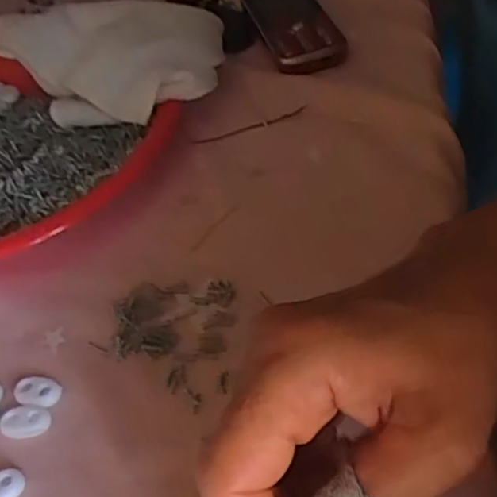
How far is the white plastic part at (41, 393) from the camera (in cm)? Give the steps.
Endpoints: (14, 388), (62, 394)
Real size ≈ 2.3 cm
Size in pixels = sqrt((62 - 14)^2 + (394 - 388)^2) = 48 px
Focal length ≈ 640 px
Distance = focal length * real size / size in pixels = 640 * 2.3 / 48 = 30.7 cm
